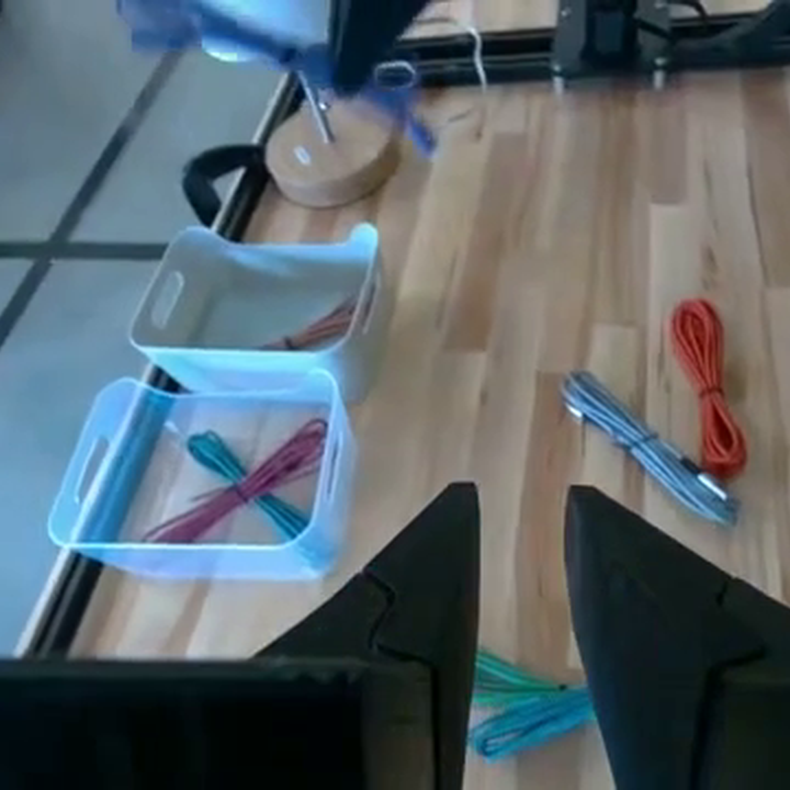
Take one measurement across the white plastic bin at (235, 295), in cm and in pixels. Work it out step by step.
Actual size ≈ 21.0 cm
Opposite edges: (146, 298), (391, 316)
Apparent size = √((391 − 146)² + (316 − 298)²) = 246 px
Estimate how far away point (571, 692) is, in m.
0.432
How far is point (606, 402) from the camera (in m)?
0.542
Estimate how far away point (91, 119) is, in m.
2.592
